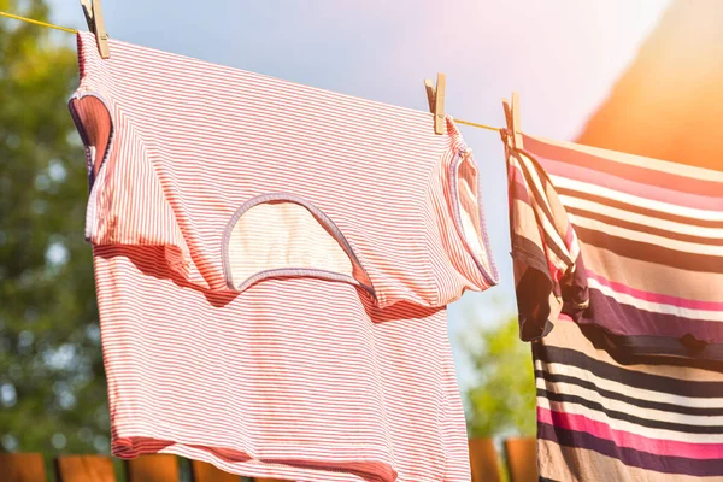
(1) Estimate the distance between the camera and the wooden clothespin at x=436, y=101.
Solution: 5.3 feet
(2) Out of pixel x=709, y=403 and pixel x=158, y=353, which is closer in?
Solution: pixel x=158, y=353
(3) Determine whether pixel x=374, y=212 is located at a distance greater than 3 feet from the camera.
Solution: yes
